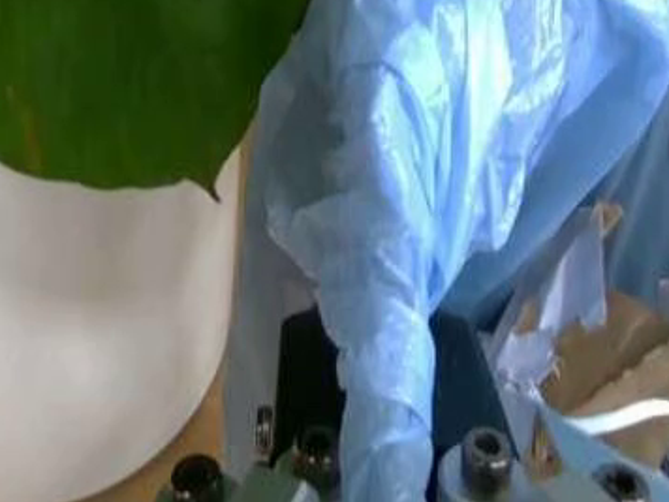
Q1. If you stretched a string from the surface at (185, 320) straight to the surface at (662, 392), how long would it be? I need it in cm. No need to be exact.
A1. 35 cm

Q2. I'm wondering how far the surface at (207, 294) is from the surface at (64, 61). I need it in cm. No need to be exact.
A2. 32 cm

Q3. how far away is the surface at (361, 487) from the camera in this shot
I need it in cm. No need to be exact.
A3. 9 cm

